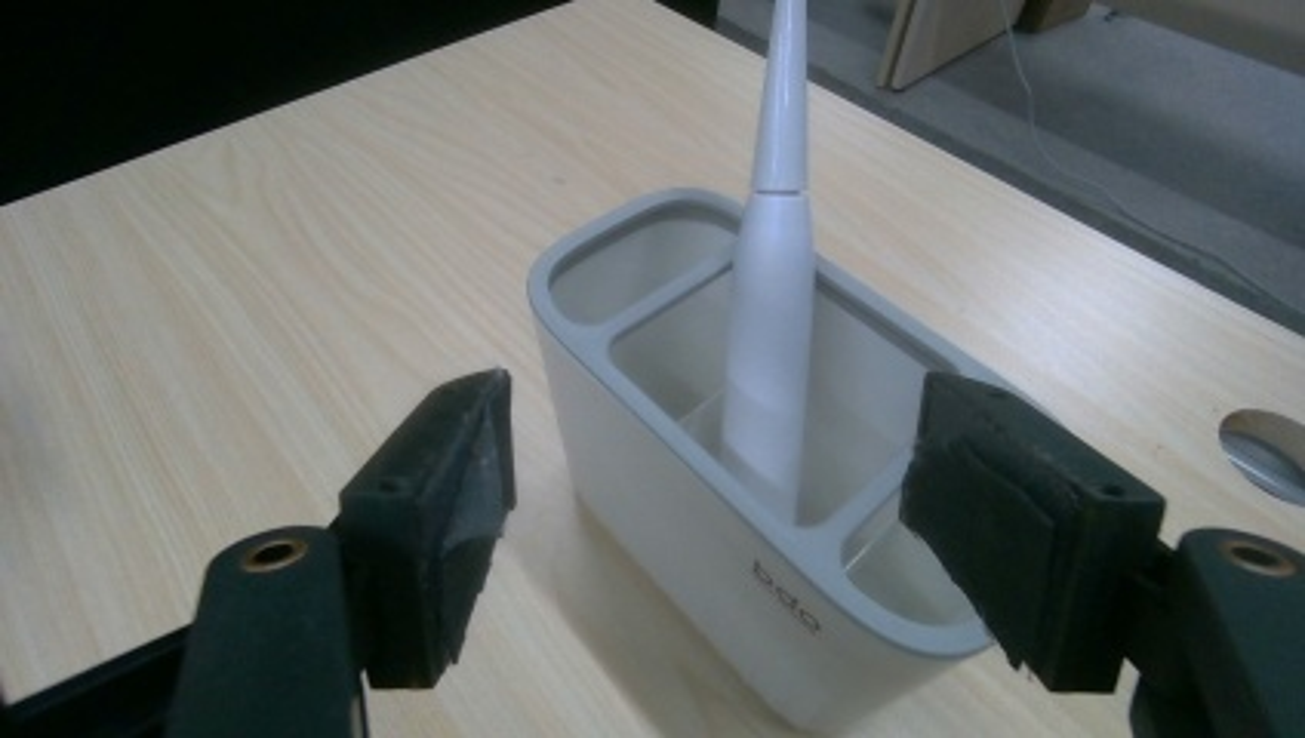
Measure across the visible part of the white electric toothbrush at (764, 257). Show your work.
True size ≈ 2.1 cm
Opposite edges: (737, 255), (814, 261)
Size in pixels = √((814 - 737)² + (261 - 255)²) = 77 px
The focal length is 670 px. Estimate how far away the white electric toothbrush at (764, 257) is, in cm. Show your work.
Depth = focal length · true size / size in pixels = 670 · 2.1 / 77 = 18.3 cm
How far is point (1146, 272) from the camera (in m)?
0.358
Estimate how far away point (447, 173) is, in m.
0.401
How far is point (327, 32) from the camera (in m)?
0.505
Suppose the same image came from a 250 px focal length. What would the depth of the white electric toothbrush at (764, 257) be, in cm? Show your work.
Depth = focal length · true size / size in pixels = 250 · 2.1 / 77 = 6.8 cm
